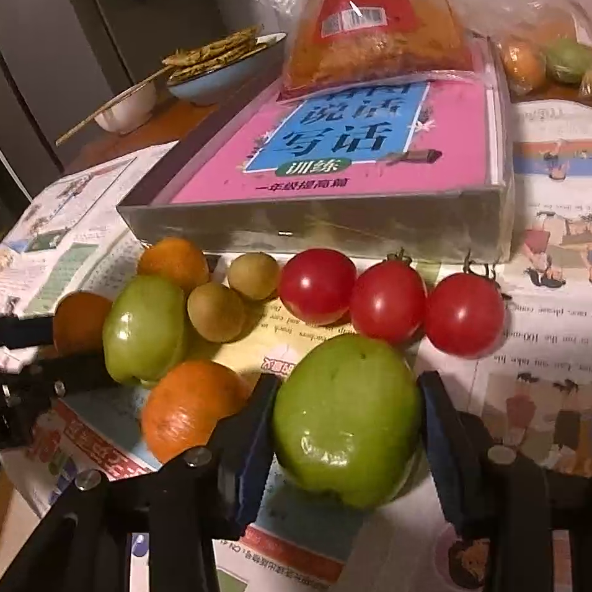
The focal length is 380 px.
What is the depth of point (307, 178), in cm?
22.1
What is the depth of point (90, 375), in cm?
14.1
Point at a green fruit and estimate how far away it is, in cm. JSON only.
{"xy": [346, 413], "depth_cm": 9.4}
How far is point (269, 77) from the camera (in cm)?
35.1
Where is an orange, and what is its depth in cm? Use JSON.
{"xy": [185, 407], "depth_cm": 10.6}
